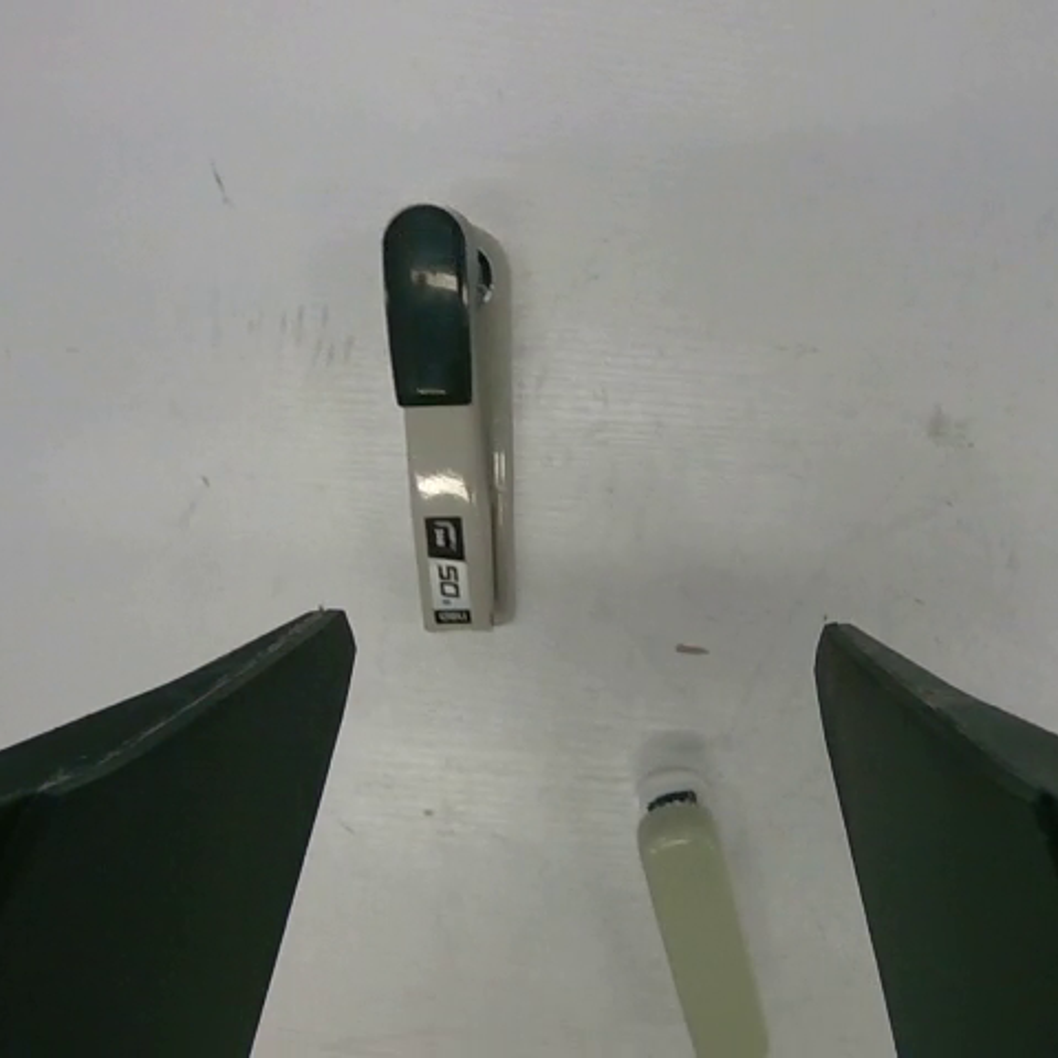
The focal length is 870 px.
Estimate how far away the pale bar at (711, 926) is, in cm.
30.4
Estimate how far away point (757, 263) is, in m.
0.328
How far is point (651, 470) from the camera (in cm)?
33.5
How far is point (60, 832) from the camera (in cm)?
7.4
